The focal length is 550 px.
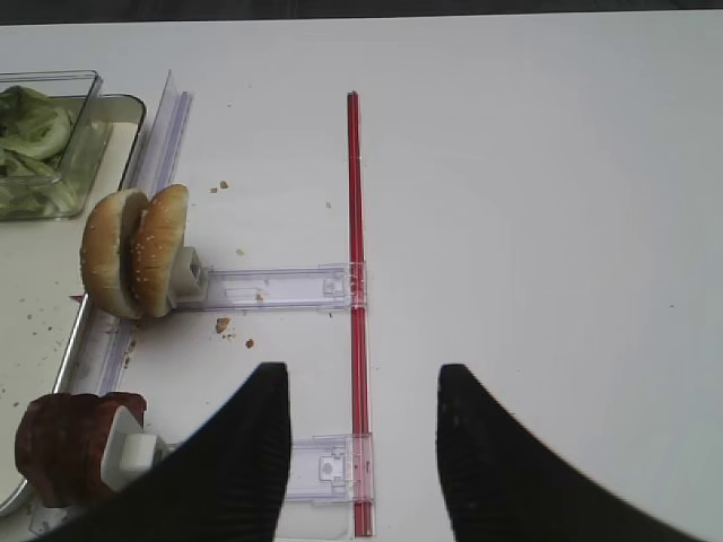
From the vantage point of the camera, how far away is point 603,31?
21.99 inches

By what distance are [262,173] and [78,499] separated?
26.8 cm

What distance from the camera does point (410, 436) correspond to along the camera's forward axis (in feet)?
1.099

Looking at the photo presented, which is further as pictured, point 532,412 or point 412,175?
point 412,175

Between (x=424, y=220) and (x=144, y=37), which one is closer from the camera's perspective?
(x=424, y=220)

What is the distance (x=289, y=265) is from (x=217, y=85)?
0.226 meters

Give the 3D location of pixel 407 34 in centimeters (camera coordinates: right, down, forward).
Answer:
(4.3, -22.4, 56.5)

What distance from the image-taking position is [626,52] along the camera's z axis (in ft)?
1.762

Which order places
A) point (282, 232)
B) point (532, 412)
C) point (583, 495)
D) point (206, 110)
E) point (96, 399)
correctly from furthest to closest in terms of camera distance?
1. point (206, 110)
2. point (282, 232)
3. point (532, 412)
4. point (96, 399)
5. point (583, 495)

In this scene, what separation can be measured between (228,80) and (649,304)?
41.0cm

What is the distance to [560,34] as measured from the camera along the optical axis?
556 millimetres

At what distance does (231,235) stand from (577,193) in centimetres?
27.2

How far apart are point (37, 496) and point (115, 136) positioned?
0.990 ft

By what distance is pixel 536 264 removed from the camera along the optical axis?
0.397 metres

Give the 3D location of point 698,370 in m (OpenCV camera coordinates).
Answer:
(0.210, 0.074, 0.350)

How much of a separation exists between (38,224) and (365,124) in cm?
27.7

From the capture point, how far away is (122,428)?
288 mm

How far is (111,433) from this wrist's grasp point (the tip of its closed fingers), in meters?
0.210

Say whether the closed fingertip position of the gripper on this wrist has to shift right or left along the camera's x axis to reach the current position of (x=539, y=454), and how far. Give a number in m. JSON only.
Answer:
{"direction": "right", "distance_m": 0.026}

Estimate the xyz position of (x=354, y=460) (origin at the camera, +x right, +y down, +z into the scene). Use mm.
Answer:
(-6, 122, 329)

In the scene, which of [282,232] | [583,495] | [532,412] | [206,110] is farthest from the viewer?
[206,110]

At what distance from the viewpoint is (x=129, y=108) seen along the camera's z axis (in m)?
0.484

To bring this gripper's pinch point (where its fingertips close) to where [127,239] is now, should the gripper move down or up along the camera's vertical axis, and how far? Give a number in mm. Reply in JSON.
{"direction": "up", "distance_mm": 33}

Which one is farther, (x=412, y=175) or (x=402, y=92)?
(x=402, y=92)

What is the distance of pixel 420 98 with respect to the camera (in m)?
0.507

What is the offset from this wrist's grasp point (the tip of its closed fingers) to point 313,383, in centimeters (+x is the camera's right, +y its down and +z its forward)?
(-3.3, 5.8, 23.3)

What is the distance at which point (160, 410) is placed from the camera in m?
0.350
